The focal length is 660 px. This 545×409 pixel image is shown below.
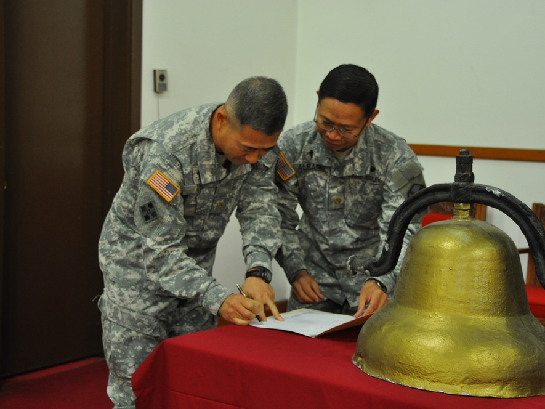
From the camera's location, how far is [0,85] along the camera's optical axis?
2.75m

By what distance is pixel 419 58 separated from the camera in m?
3.93

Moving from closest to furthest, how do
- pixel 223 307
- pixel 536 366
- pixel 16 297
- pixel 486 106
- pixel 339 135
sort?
pixel 536 366
pixel 223 307
pixel 339 135
pixel 16 297
pixel 486 106

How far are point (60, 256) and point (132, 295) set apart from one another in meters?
1.49

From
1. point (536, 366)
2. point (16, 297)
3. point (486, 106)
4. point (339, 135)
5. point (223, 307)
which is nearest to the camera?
point (536, 366)

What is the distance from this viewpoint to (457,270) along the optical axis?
3.66ft

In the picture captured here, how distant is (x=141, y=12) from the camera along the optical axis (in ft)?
10.8

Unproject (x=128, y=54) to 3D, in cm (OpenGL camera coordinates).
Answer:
(-72, 75, -329)

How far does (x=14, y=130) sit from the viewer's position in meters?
3.01

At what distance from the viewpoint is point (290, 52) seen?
4.37m

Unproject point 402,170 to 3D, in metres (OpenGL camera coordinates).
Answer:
(0.41, 0.11, -2.08)

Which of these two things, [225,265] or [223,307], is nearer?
[223,307]

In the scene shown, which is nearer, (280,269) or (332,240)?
(332,240)

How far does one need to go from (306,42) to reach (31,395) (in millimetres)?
2753

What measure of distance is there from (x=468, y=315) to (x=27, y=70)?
2552 mm

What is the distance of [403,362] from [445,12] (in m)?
3.14

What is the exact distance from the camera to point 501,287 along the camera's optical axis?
3.71ft

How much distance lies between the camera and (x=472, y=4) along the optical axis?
3.71 m

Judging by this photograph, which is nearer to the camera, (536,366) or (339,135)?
(536,366)

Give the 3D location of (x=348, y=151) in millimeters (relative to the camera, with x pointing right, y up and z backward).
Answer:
(251, 173, -2155)

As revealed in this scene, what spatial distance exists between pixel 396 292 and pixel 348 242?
971 millimetres

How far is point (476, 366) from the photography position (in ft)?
3.47

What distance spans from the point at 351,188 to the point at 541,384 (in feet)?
3.85
